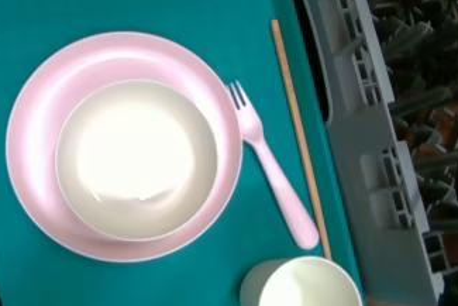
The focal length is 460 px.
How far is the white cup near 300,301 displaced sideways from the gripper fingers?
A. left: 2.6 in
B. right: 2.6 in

B. right: 2.6 in

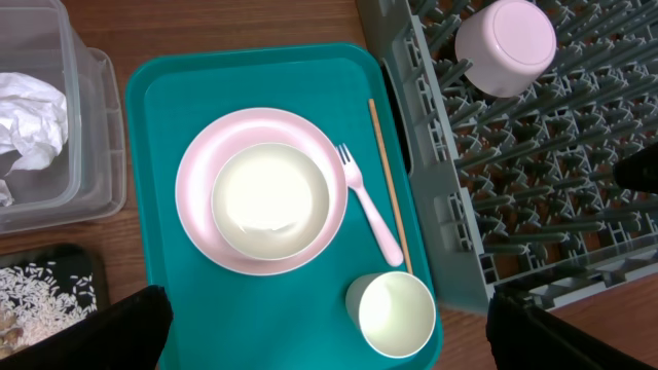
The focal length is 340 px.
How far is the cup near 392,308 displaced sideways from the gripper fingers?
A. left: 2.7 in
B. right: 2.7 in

B. right: 2.7 in

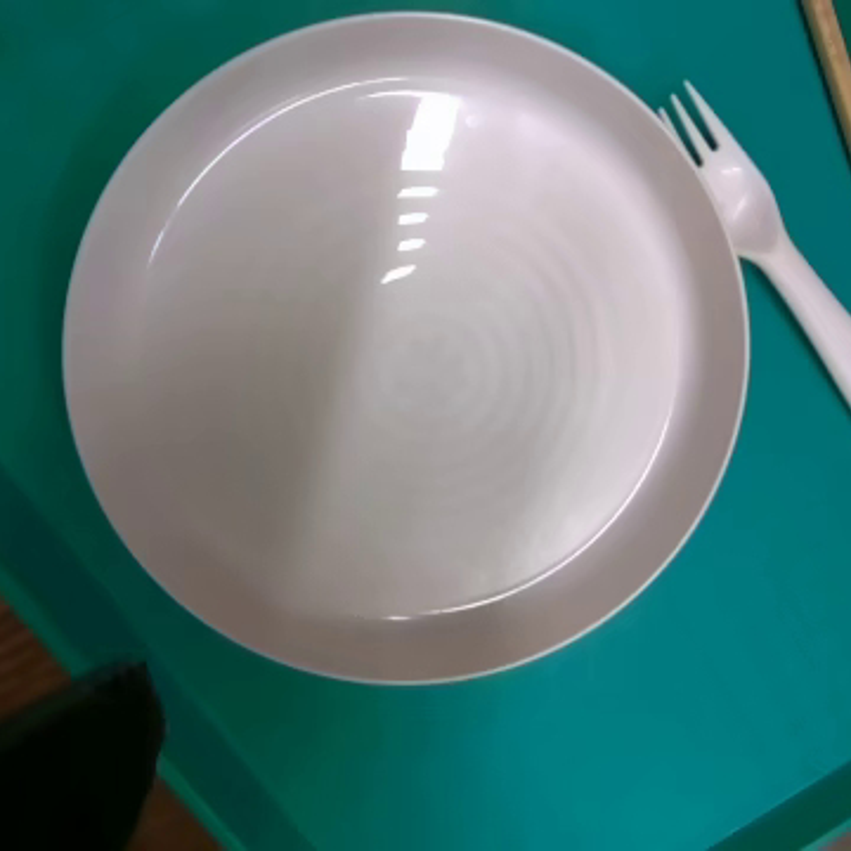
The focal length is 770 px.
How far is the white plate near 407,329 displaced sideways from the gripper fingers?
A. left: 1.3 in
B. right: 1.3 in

A. left: 1.3 in

